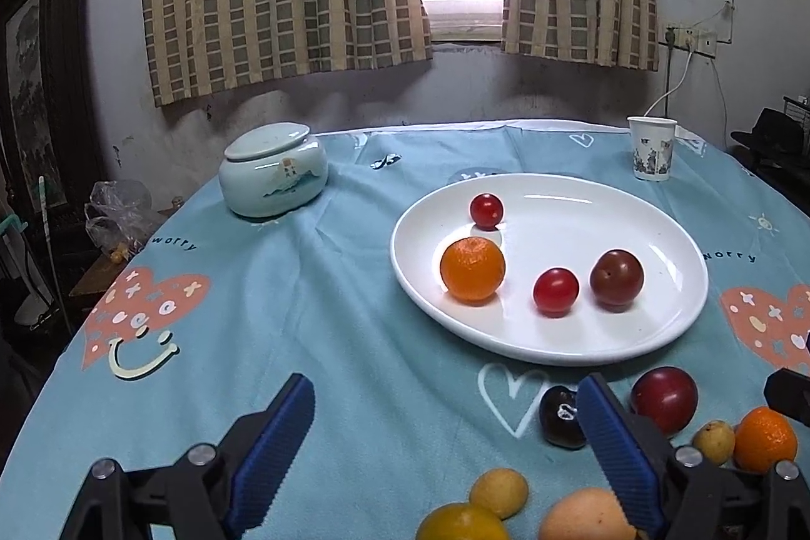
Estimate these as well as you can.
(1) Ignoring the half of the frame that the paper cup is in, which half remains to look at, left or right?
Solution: left
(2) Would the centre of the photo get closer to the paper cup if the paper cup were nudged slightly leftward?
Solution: yes
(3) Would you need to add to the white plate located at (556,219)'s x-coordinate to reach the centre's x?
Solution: no
